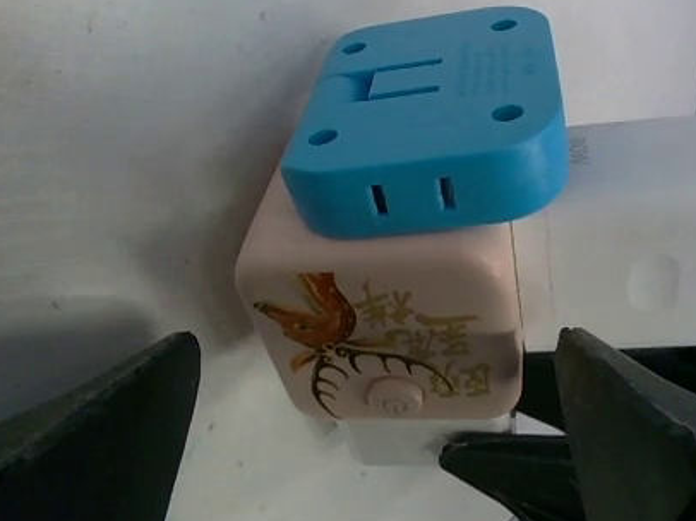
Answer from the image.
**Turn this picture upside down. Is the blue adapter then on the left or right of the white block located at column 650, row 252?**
Right.

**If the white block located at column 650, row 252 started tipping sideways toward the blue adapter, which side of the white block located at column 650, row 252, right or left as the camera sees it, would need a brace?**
Left.

